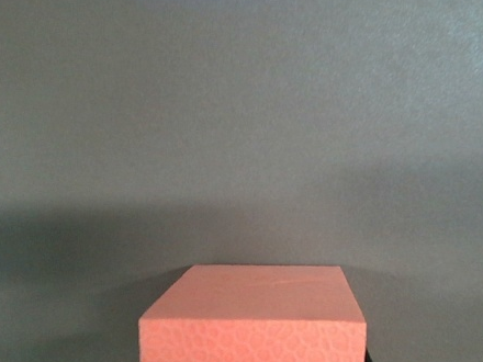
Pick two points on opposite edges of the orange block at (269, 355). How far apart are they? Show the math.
Actual span: about 5.7 cm
Opposite edges: (141, 355), (363, 355)
Apparent span = 363 - 141 = 222 px
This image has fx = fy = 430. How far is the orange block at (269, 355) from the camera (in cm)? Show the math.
Depth = focal length * actual span / apparent span = 430 * 5.7 / 222 = 11.0 cm
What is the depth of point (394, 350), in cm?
17.9
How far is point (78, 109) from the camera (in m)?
0.167
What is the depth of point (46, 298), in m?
0.174
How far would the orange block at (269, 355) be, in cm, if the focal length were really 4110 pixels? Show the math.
Depth = focal length * actual span / apparent span = 4110 * 5.7 / 222 = 105.5 cm
